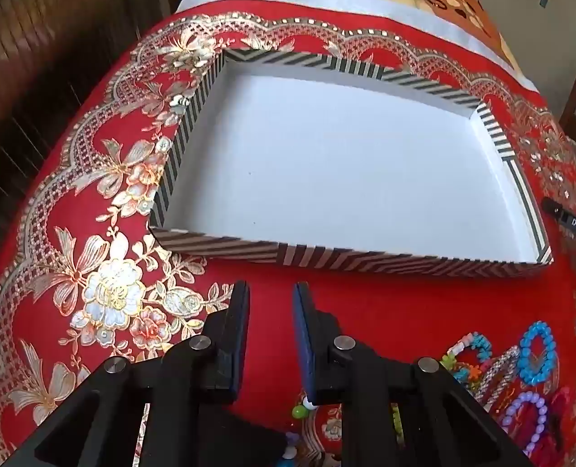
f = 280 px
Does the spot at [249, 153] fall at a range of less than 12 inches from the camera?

yes

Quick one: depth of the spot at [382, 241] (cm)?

That's 19.9 centimetres.

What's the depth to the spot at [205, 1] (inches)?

It's roughly 12.6 inches from the lens.

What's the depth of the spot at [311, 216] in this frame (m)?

The spot at [311, 216] sits about 0.203 metres away.

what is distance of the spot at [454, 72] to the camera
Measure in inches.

It's roughly 12.7 inches from the lens.

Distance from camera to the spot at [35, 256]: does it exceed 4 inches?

yes

